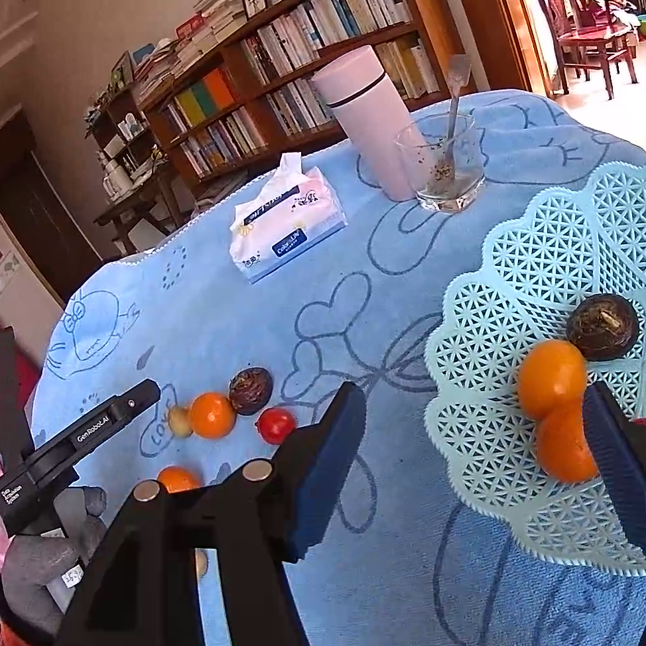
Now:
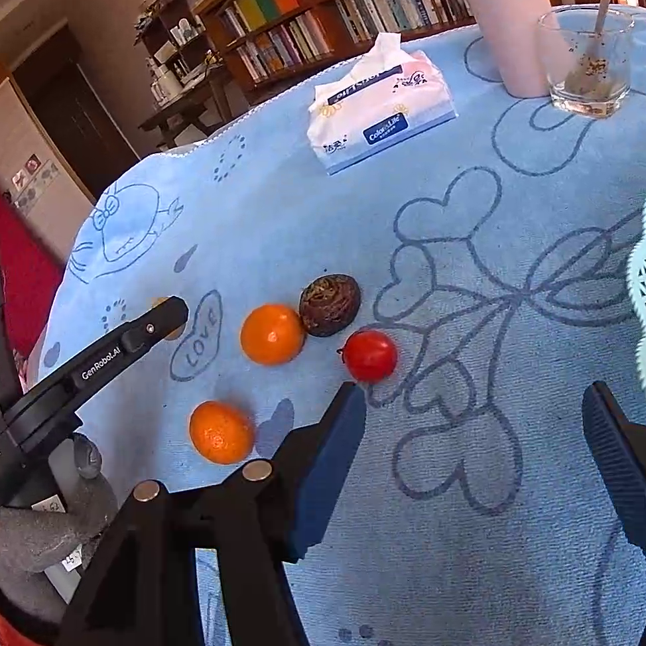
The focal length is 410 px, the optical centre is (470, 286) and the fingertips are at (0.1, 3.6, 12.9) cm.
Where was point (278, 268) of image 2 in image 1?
[216, 363]
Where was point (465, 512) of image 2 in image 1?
[342, 532]
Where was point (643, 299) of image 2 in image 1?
[440, 369]
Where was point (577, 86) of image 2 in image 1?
[433, 189]
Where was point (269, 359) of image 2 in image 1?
[211, 434]
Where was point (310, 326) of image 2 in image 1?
[237, 407]
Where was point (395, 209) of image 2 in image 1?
[296, 312]
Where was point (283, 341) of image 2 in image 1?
[220, 419]
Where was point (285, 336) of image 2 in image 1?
[221, 415]
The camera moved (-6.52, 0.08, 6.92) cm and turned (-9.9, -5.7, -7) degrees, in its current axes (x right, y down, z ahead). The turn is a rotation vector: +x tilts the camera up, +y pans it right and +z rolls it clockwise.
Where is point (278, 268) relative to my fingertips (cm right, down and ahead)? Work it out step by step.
In image 1: (216, 363)
Lens distortion: too large to triangulate
Depth by eye ≈ 28.5 cm
Right of the camera ≈ -14.5 cm
Down from the camera ≈ -1.3 cm
From the fingertips = (right, down, depth) - fingertips = (-14.5, -1.3, 28.5) - (0.1, 3.6, 12.9) = (-14.6, -4.9, 15.6) cm
Would the fingertips close on that exact spot? no
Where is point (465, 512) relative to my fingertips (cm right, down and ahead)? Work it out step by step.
In image 1: (342, 532)
Lens distortion: too large to triangulate
Depth by eye ≈ 15.5 cm
Right of the camera ≈ -0.2 cm
Down from the camera ≈ 9.6 cm
From the fingertips = (right, down, depth) - fingertips = (-0.2, 9.6, 15.5) - (0.1, 3.6, 12.9) = (-0.3, 6.0, 2.6) cm
Would the fingertips close on that exact spot? no
